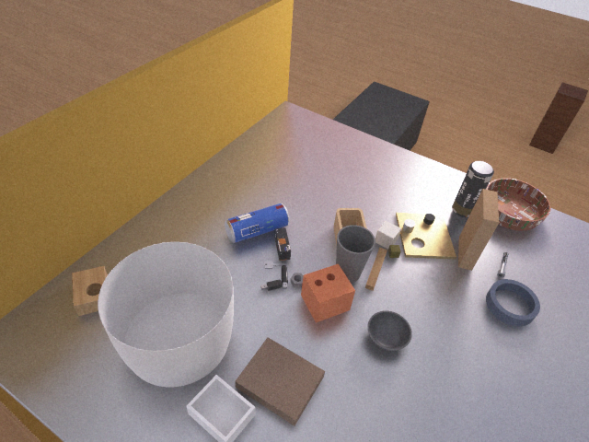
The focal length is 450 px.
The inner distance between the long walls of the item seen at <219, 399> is 2.2 in.
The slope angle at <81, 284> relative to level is 1 deg.
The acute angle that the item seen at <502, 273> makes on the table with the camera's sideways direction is 63 deg.
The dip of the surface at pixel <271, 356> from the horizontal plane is 0 deg.
